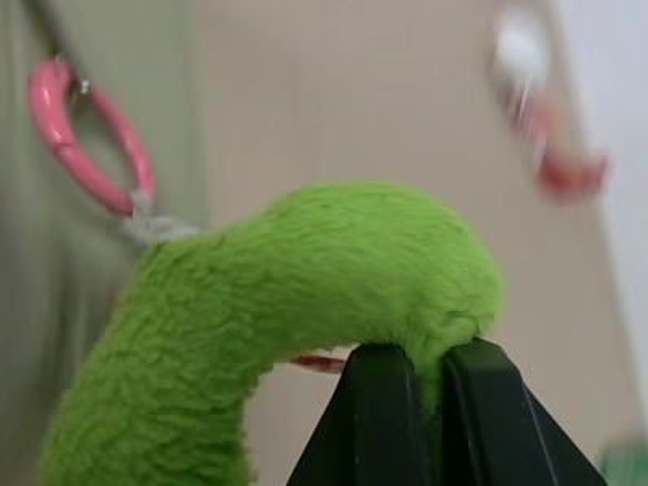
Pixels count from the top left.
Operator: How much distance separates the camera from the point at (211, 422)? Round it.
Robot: about 9 cm
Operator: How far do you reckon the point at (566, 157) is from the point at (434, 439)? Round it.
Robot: about 51 cm
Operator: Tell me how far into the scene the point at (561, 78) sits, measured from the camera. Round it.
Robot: about 62 cm
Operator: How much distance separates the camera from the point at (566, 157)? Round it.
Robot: about 54 cm
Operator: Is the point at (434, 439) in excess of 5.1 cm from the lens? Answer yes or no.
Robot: yes
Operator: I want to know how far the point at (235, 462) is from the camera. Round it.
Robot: about 9 cm
